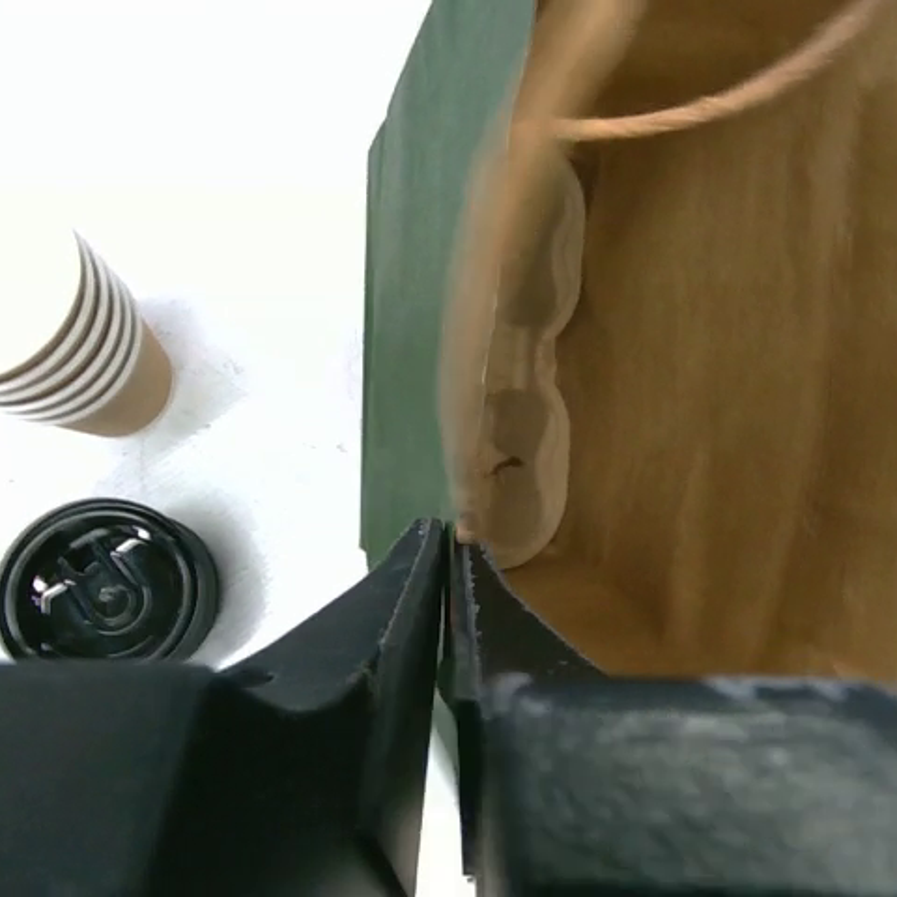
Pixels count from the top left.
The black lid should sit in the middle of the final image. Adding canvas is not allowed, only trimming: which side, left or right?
Right.
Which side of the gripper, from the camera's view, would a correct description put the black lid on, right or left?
Left.
